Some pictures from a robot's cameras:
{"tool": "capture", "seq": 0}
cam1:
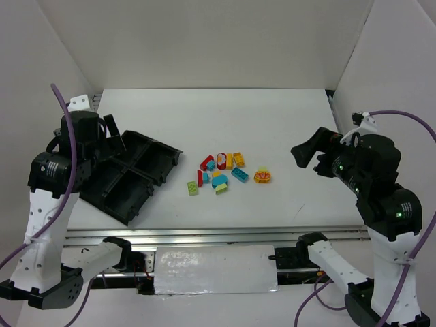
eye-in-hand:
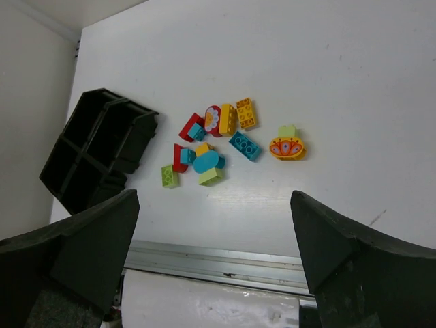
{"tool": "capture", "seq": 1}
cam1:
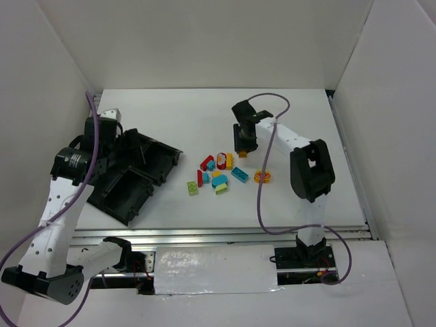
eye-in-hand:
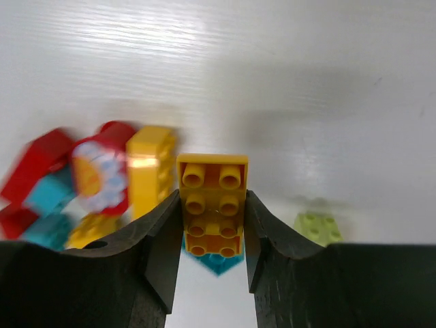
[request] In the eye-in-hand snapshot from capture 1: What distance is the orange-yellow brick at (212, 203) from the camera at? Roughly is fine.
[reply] around 13 centimetres
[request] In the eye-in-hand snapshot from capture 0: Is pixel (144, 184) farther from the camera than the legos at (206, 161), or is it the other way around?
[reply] pixel (144, 184)
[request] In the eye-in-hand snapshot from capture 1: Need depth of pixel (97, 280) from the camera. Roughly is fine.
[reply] around 5 centimetres
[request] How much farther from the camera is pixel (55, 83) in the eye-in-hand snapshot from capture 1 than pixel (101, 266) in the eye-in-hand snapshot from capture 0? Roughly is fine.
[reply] 8 centimetres
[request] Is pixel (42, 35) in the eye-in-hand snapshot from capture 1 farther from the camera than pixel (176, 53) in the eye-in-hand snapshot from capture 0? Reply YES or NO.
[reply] NO
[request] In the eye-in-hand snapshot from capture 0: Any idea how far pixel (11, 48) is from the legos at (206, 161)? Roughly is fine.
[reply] around 74 centimetres
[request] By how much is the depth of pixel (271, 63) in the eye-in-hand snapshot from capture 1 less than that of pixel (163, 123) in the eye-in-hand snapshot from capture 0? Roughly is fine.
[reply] 50 centimetres
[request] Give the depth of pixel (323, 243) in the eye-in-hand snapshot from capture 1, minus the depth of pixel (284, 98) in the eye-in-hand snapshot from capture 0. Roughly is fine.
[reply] -34 centimetres
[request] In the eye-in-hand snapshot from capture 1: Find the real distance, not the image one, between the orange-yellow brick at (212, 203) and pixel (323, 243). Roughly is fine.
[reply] around 11 centimetres
